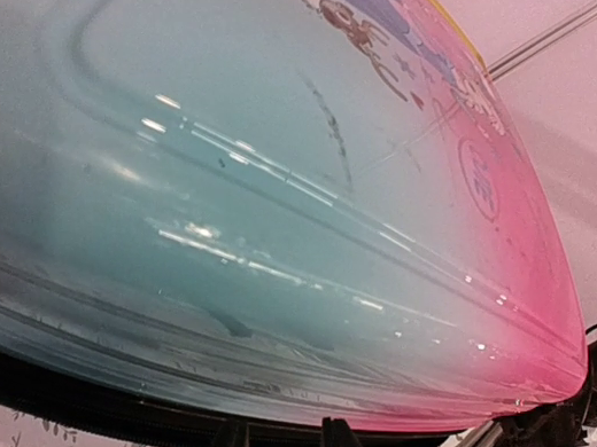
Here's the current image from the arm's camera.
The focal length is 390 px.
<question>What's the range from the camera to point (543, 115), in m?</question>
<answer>0.793</answer>
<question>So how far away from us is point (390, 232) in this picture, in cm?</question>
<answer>9.6</answer>
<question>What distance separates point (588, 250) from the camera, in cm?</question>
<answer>72.1</answer>
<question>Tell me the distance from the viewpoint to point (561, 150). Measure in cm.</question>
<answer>76.7</answer>
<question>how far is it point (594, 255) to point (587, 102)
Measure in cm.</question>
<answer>34.9</answer>
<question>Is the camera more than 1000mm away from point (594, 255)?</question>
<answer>Nope</answer>
